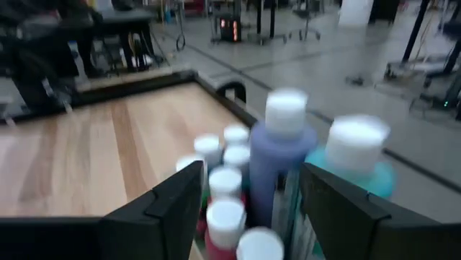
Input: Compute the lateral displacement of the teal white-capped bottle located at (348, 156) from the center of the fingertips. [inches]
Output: 2.1 in to the right
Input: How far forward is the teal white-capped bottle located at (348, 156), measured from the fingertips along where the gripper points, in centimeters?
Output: approx. 1.8 cm
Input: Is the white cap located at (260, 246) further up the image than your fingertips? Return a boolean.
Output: false
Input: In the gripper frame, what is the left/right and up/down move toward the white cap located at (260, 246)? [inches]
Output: 0.3 in to the right; 2.4 in down
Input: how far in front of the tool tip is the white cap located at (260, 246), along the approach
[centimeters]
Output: approx. 1.5 cm
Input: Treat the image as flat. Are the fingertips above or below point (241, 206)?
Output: above
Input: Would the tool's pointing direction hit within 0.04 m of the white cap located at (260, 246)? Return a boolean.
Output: false
